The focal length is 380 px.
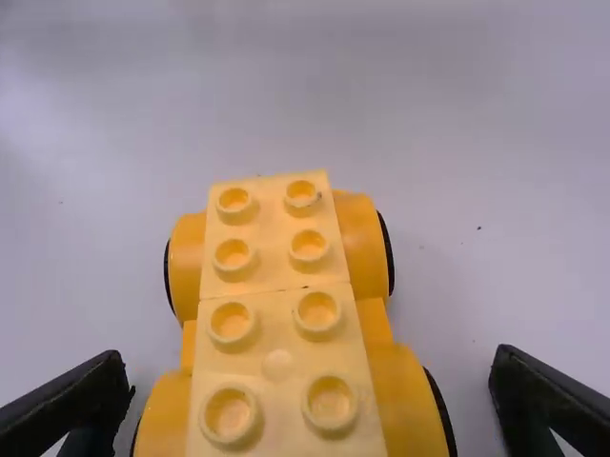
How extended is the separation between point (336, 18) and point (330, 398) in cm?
25.6

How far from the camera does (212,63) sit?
0.733 feet

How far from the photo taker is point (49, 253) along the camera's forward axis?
137mm

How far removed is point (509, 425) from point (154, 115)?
0.194m

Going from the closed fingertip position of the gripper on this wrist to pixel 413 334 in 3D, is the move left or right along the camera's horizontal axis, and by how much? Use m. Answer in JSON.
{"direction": "right", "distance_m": 0.030}

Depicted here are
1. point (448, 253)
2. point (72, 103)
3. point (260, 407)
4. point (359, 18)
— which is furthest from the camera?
point (359, 18)

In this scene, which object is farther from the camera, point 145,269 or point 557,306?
point 145,269

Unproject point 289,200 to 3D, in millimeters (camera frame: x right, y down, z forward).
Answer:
(-4, -8, 90)

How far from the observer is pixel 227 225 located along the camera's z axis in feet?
0.293

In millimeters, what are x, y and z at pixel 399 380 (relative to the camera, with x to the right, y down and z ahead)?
(17, 27, 68)

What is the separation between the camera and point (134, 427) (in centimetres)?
9.7

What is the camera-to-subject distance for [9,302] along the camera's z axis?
0.411 feet

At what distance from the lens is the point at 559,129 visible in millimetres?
159

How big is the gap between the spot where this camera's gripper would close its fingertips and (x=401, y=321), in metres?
0.032

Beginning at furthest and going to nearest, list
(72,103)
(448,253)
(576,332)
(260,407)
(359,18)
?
(359,18) → (72,103) → (448,253) → (576,332) → (260,407)

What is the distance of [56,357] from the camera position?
11.1 cm

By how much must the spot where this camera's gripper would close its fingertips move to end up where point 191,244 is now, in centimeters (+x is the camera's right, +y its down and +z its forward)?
(-3.0, -3.2, 0.0)

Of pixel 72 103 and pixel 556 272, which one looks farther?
pixel 72 103

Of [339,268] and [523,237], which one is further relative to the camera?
[523,237]

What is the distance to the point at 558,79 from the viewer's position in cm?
18.3

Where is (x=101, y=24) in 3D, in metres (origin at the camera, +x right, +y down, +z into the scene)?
(-0.154, -0.158, 0.279)

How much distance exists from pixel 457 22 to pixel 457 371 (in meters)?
0.223

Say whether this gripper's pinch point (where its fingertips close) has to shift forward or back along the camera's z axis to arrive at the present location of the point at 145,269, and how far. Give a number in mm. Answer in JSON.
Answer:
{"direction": "forward", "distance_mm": 34}

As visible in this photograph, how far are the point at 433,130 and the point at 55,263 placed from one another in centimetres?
16.1

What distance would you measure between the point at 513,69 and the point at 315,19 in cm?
13.2

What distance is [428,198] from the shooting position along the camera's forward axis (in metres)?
0.140

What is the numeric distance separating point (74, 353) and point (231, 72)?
166mm
